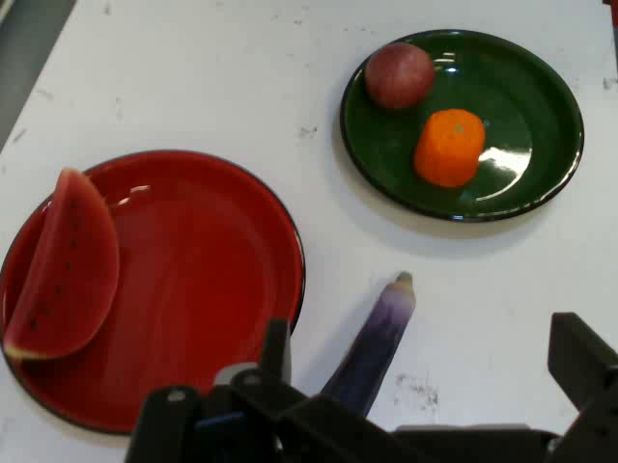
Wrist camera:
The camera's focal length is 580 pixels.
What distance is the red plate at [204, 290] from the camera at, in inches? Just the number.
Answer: 19.6
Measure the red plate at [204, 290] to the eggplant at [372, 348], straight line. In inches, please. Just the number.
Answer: 6.1
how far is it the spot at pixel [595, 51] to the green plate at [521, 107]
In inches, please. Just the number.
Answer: 4.8
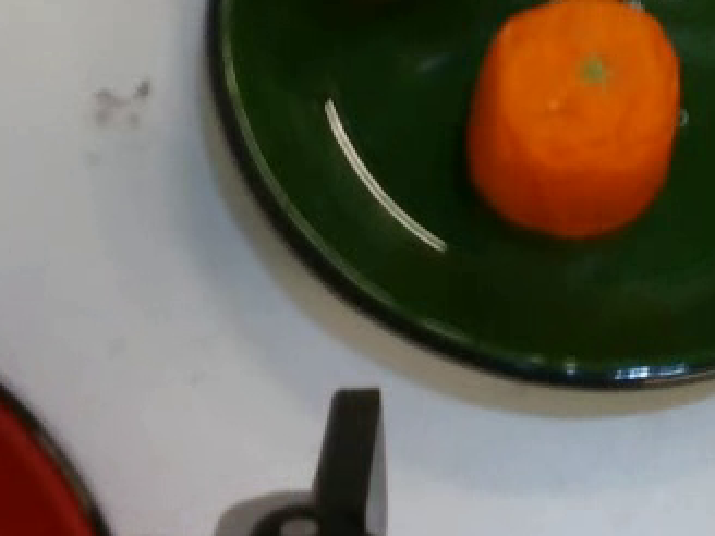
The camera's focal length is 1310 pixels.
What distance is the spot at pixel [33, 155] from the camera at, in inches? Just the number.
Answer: 15.9
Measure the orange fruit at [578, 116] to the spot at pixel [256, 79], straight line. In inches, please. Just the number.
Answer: 3.8
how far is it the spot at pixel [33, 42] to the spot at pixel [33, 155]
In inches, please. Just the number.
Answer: 1.5
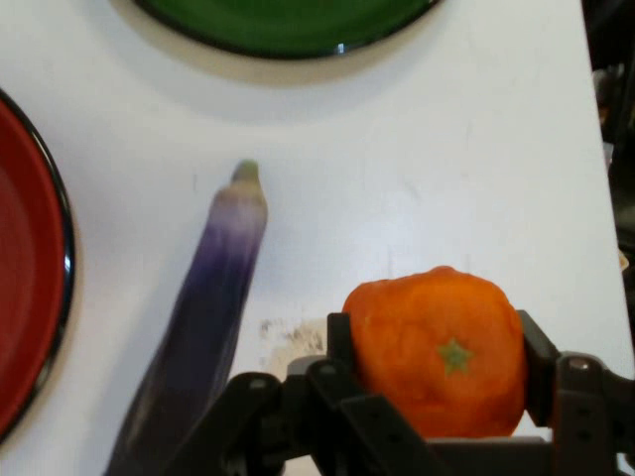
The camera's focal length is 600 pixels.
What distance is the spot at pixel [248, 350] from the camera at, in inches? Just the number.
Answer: 12.4
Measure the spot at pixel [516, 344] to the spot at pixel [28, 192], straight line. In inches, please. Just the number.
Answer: 9.9
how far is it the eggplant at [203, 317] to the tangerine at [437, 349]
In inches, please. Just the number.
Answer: 5.9
